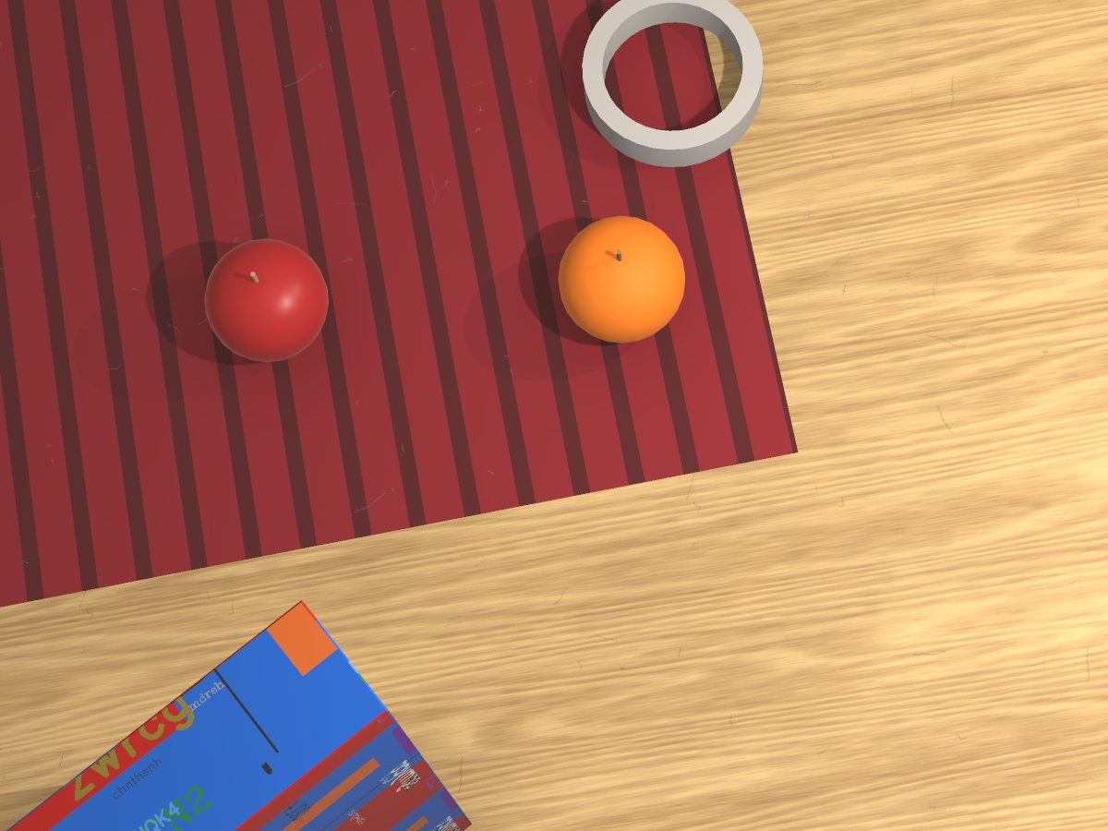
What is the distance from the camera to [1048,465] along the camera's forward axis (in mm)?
1242

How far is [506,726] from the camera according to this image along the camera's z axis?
1220 millimetres

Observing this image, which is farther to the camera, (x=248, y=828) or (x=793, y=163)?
(x=793, y=163)

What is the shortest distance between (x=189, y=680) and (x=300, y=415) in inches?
5.97

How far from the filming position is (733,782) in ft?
3.95

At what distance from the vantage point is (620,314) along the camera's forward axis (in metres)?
1.23

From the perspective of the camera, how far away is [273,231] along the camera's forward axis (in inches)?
51.49

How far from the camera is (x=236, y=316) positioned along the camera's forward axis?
123.6 centimetres

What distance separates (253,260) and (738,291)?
258 millimetres

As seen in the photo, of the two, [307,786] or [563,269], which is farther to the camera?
[563,269]

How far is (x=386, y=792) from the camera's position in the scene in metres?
1.01

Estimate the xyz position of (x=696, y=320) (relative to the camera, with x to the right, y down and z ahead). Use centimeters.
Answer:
(7.6, -5.0, 127.7)

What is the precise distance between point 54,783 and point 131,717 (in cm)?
5.1

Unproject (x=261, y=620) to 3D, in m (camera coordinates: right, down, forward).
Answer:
(-0.152, 0.107, 1.245)

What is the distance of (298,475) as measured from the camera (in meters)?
1.27

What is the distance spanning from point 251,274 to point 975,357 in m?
0.38

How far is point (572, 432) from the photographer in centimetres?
126.4

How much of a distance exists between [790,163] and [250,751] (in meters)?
0.54

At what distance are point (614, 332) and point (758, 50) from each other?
18.3 centimetres

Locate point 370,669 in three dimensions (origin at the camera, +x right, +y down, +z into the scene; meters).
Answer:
(-0.094, 0.131, 1.233)
